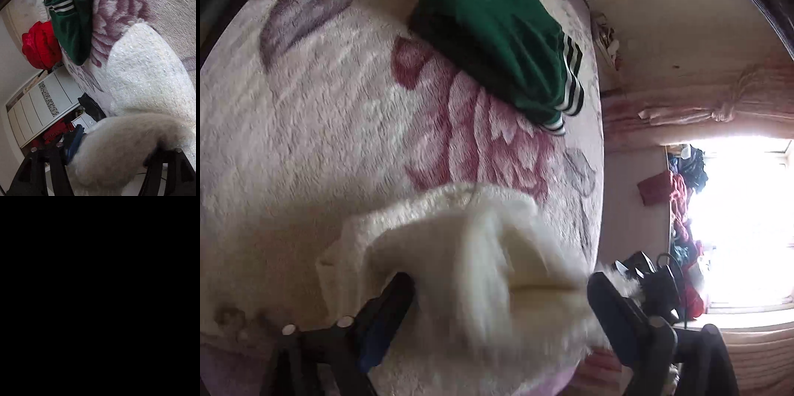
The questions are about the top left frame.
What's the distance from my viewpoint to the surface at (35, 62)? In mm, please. ~778 mm.
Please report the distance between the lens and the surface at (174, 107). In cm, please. ~15.8 cm.
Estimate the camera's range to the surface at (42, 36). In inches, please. ~25.6 in.
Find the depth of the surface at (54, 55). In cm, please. ~80.0 cm.
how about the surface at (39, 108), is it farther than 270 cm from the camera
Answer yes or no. No.
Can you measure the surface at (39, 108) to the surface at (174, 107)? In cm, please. ~210.5 cm.
